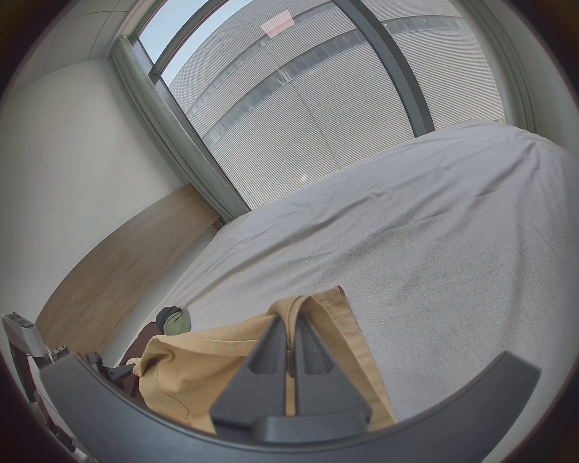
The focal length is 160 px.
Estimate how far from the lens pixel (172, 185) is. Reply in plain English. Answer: The picture puts pixel (172, 185) at a depth of 108.7 cm.
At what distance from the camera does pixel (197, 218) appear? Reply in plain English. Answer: The z-distance from the camera to pixel (197, 218) is 111.9 cm.
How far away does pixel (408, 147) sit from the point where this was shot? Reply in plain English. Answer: The picture puts pixel (408, 147) at a depth of 56.3 cm.
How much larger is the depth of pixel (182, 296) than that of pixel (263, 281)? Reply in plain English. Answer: The camera's distance to pixel (182, 296) is greater than its distance to pixel (263, 281) by 18.6 cm.
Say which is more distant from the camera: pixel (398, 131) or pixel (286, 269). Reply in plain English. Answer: Checking pixel (398, 131) against pixel (286, 269), the farther from the camera turns out to be pixel (398, 131).
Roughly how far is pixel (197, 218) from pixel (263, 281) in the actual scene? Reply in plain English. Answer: The 3D distance between pixel (197, 218) and pixel (263, 281) comes to 102.1 cm.
